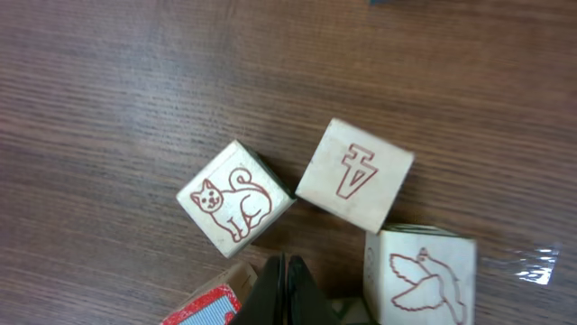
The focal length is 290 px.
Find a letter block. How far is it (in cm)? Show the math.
Position in the image: (354, 174)
Endpoints: (313, 155), (396, 195)
Apparent size = sqrt((396 - 313)^2 + (195 - 155)^2) = 92 px
Physical size ≈ 3.0 cm
Distance from the camera = focal length * physical size / apparent size = 290 * 3.0 / 92 = 9.5 cm
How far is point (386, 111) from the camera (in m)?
0.13
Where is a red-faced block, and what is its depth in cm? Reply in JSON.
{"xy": [203, 310], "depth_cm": 9.8}
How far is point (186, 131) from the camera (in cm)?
13.7
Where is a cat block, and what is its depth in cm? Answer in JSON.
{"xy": [236, 204], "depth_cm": 10.1}
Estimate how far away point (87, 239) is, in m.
0.14
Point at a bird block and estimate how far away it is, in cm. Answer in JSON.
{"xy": [422, 275], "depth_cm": 9.3}
